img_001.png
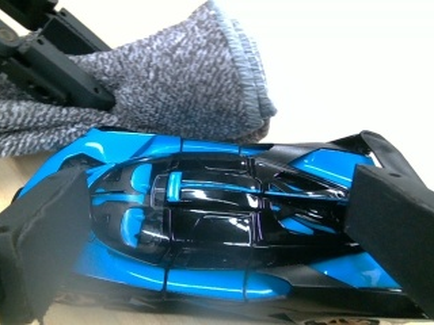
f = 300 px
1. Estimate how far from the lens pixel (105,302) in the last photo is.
0.093 meters
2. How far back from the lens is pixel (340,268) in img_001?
0.092 meters
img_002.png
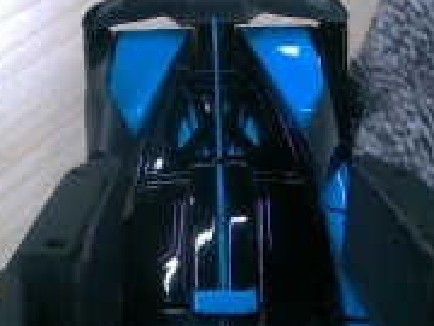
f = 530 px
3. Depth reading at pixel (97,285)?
0.073 meters
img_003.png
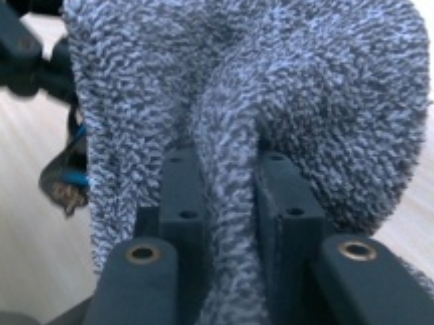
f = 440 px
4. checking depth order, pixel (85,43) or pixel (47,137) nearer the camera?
pixel (85,43)
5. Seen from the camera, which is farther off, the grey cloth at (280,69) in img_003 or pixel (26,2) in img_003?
pixel (26,2) in img_003
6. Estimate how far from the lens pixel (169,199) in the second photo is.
0.093 meters
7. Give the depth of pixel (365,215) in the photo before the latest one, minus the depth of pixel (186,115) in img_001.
-0.034 meters
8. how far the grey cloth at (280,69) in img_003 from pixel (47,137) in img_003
0.282 meters
